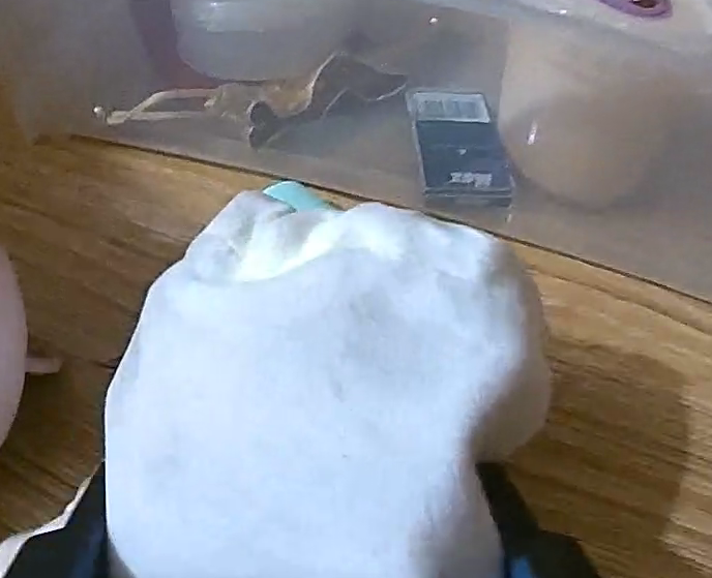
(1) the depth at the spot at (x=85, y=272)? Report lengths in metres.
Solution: Approximately 0.170 m
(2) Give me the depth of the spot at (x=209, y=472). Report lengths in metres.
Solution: Approximately 0.091 m
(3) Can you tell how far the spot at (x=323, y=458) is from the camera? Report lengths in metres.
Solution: Approximately 0.090 m
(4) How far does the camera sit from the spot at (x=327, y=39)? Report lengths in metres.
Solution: Approximately 0.142 m
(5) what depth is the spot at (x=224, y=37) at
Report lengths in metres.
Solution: Approximately 0.150 m
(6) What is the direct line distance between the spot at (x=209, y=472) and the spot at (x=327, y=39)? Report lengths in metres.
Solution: Approximately 0.101 m
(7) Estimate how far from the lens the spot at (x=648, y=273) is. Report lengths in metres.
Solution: Approximately 0.169 m
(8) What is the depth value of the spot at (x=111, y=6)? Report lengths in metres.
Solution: Approximately 0.149 m
